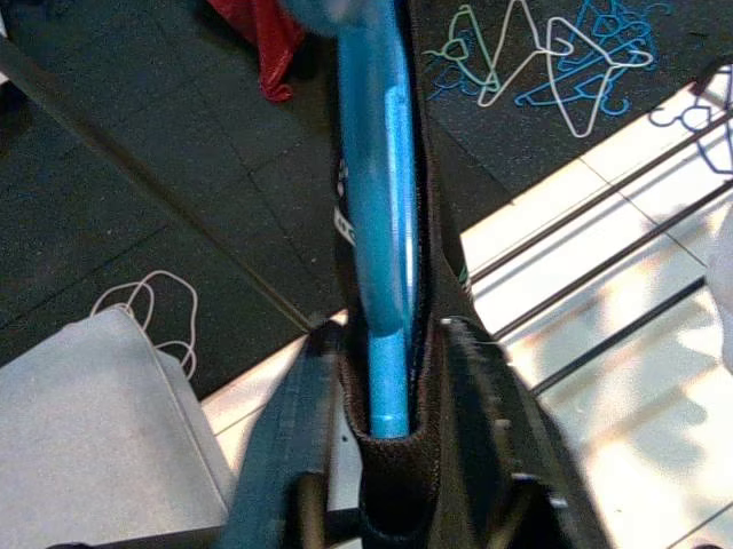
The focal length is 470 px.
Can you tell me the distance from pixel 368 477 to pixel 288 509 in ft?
0.084

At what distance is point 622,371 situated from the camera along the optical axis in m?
0.816

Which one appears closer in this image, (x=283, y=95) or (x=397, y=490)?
(x=397, y=490)

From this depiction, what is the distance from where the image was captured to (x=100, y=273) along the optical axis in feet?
3.757

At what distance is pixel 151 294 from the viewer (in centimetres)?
108.7

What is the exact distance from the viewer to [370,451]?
0.268 ft

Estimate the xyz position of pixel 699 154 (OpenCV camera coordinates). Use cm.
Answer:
(68.7, -25.2, 97.1)

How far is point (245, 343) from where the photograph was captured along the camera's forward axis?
97.8 cm

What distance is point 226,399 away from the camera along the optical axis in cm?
92.7

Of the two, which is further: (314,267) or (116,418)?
(314,267)

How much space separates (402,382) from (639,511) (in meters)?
0.834

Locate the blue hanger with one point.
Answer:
(378, 229)

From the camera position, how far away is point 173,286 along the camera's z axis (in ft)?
3.555

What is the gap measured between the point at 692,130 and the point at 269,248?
95.9 centimetres

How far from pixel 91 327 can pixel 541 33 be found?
1.180 meters

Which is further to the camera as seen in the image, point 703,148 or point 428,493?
point 703,148

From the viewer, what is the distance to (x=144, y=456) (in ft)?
1.776

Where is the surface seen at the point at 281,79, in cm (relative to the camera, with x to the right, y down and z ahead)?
(-25.2, -54.5, 129.2)
